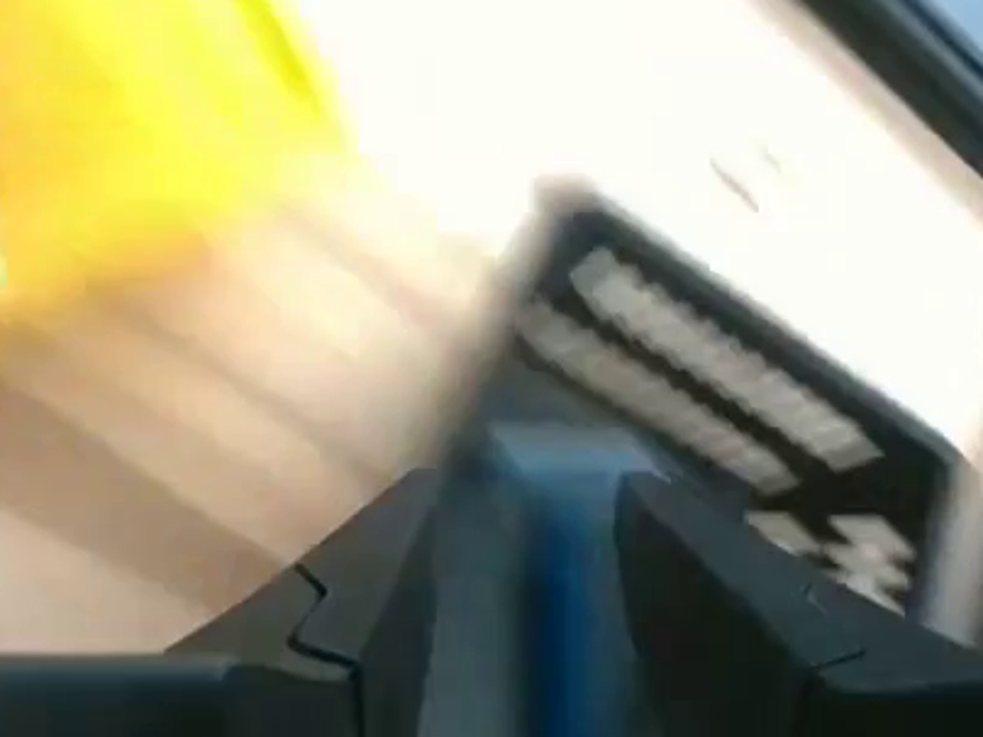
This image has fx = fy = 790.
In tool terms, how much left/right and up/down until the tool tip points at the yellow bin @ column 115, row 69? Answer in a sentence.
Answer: I'd say 0.087 metres to the left and 0.055 metres up.
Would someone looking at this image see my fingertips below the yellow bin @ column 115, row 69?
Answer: Yes.
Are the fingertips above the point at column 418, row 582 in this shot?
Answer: Yes.
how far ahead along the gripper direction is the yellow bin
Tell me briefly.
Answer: Approximately 0.085 metres.
